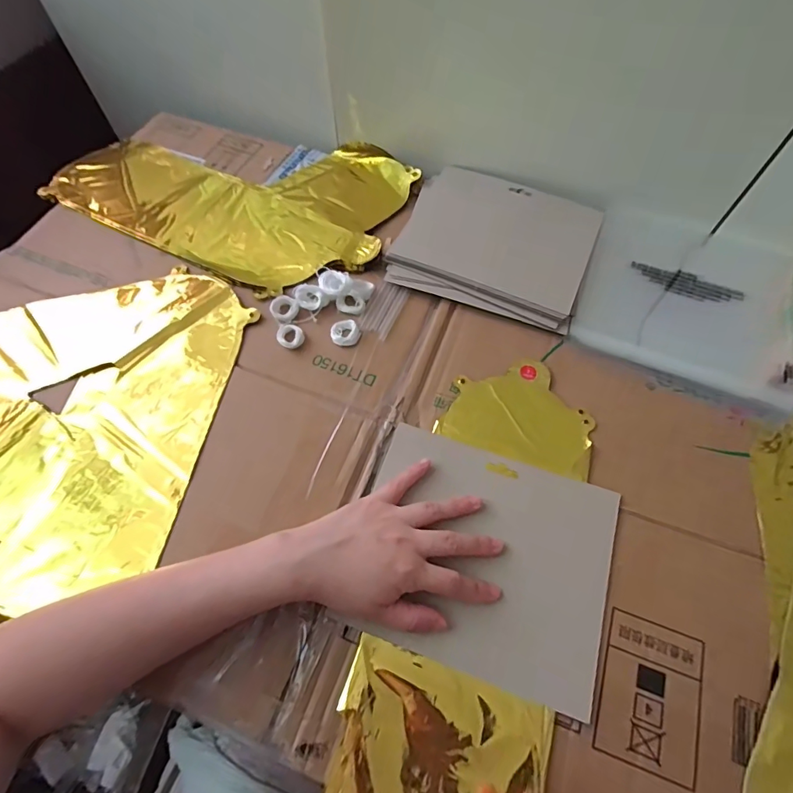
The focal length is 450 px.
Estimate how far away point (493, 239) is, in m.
0.482
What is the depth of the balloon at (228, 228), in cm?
52.8
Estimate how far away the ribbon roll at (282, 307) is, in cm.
44.3
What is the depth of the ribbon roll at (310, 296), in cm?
45.1
